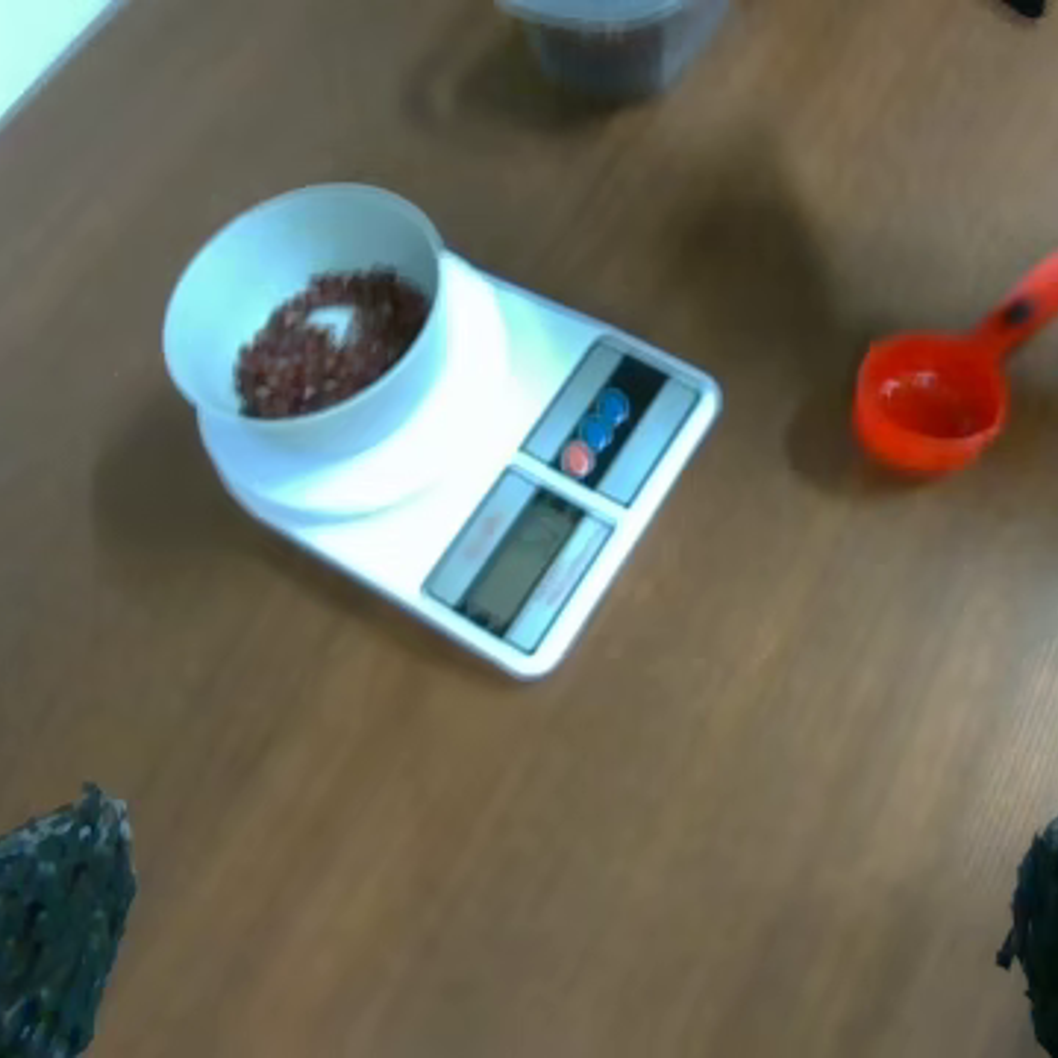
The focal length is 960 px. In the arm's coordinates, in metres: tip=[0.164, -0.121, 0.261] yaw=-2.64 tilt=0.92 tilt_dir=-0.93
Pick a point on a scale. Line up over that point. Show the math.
Scale: pixel (486, 515)
Spot straight below the gripper: (728, 959)
Offset right in the picture ≈ -0.090 m
Offset up in the picture ≈ 0.170 m
Picture right, in the arm's axes = (cos(yaw), sin(yaw)) = (cos(-2.64), sin(-2.64)) = (-0.877, -0.481)
Picture up, in the arm's axes = (-sin(yaw), cos(yaw)) = (0.481, -0.877)
Move = offset right × picture right + offset up × picture up = -0.090 × (-0.877, -0.481) + 0.170 × (0.481, -0.877) = (0.161, -0.106) m
Target = tip + move = (0.164, -0.121) + (0.161, -0.106) = (0.325, -0.227) m
Distance to move = √(0.161² + (-0.106)²) = 0.193 m
Already lined up (within 0.02 m)? 0.193 ≥ 0.02, so no
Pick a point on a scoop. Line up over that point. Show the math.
Scoop: pixel (930, 380)
Spot straight below the gripper: (728, 959)
Offset right in the picture ≈ 0.098 m
Offset up in the picture ≈ 0.225 m
Picture right, in the arm's axes = (cos(yaw), sin(yaw)) = (cos(-2.64), sin(-2.64)) = (-0.877, -0.481)
Picture up, in the arm's axes = (-sin(yaw), cos(yaw)) = (0.481, -0.877)
Move = offset right × picture right + offset up × picture up = 0.098 × (-0.877, -0.481) + 0.225 × (0.481, -0.877) = (0.022, -0.244) m
Target = tip + move = (0.164, -0.121) + (0.022, -0.244) = (0.186, -0.365) m
Distance to move = √(0.022² + (-0.244)²) = 0.245 m
Already lined up (within 0.02 m)? 0.245 ≥ 0.02, so no
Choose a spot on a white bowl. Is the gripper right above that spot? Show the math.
White bowl: pixel (336, 224)
Spot straight below the gripper: (728, 959)
Offset right in the picture ≈ -0.150 m
Offset up in the picture ≈ 0.293 m
Picture right, in the arm's axes = (cos(yaw), sin(yaw)) = (cos(-2.64), sin(-2.64)) = (-0.877, -0.481)
Picture up, in the arm's axes = (-sin(yaw), cos(yaw)) = (0.481, -0.877)
Move = offset right × picture right + offset up × picture up = -0.150 × (-0.877, -0.481) + 0.293 × (0.481, -0.877) = (0.272, -0.185) m
Target = tip + move = (0.164, -0.121) + (0.272, -0.185) = (0.436, -0.306) m
Distance to move = √(0.272² + (-0.185)²) = 0.329 m
Lined up (within 0.02 m)? 0.329 ≥ 0.02, so no
